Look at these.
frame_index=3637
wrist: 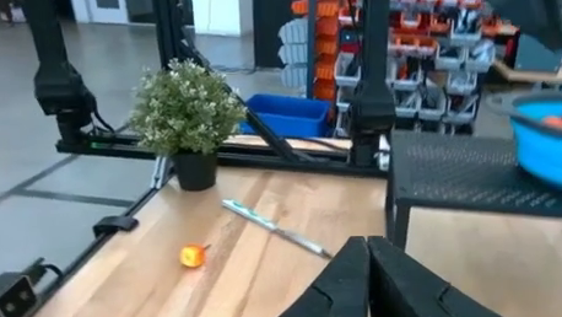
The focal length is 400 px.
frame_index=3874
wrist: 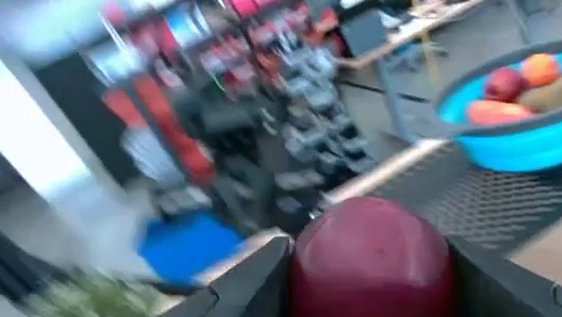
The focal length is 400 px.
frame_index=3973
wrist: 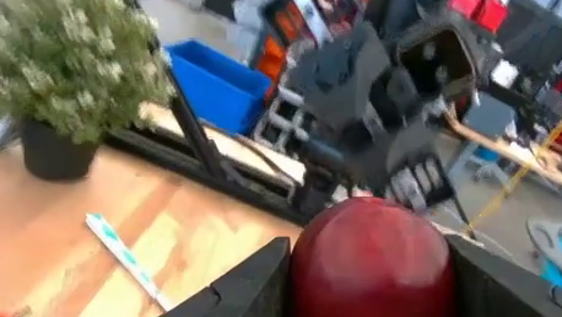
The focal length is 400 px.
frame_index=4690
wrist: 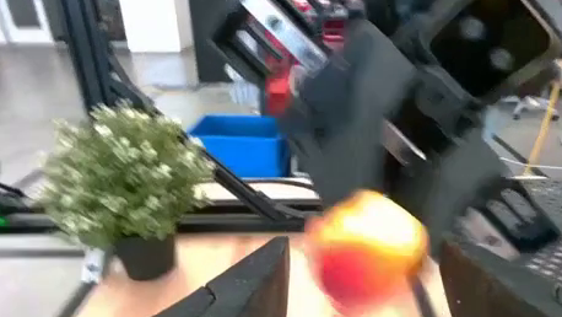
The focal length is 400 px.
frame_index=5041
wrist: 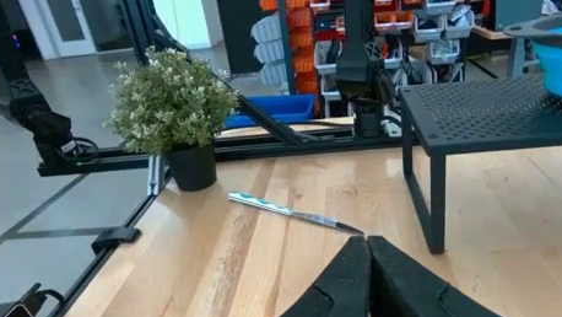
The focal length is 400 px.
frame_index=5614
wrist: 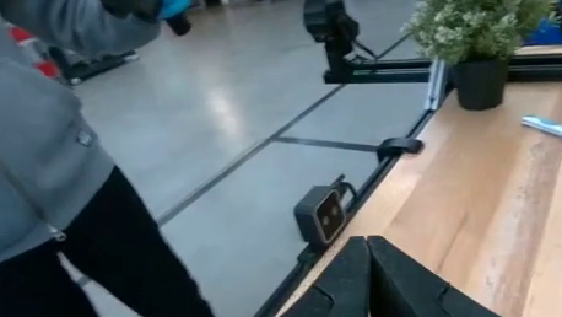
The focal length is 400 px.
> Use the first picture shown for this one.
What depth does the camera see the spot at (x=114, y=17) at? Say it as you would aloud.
five hundred fifty-eight centimetres
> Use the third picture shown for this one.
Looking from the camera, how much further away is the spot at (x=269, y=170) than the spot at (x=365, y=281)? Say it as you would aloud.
fifty-seven centimetres
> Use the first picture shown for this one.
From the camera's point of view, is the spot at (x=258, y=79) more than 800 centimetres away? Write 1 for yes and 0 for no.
0
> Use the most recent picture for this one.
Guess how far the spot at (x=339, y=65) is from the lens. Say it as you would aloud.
eighty centimetres
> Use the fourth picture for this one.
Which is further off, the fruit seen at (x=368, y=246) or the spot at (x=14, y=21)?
the spot at (x=14, y=21)
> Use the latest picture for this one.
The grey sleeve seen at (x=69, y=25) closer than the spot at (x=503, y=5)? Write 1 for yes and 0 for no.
0
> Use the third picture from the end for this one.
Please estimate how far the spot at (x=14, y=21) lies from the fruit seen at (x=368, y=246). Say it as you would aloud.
six hundred sixty-four centimetres
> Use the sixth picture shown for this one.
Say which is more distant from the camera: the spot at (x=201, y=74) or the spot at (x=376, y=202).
the spot at (x=201, y=74)
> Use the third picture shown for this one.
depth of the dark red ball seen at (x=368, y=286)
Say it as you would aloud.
eight centimetres
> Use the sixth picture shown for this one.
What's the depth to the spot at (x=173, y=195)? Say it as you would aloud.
two hundred thirty-nine centimetres
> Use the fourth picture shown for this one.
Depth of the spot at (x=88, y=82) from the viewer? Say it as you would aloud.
fifty-three centimetres
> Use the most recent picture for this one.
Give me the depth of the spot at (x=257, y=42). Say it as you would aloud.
five hundred forty-two centimetres
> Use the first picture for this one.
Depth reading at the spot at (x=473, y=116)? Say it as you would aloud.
two hundred twenty centimetres
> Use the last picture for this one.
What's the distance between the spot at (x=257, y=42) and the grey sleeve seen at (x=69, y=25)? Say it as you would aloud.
four hundred ninety-nine centimetres
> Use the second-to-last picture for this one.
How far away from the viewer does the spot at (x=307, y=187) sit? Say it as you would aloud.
sixty-two centimetres
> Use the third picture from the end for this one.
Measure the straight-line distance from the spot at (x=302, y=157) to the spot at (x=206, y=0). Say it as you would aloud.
four hundred thirteen centimetres
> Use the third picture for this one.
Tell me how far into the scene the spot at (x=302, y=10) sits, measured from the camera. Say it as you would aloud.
twenty-six centimetres
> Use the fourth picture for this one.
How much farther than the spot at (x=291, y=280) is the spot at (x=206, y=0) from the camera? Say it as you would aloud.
three hundred forty-five centimetres
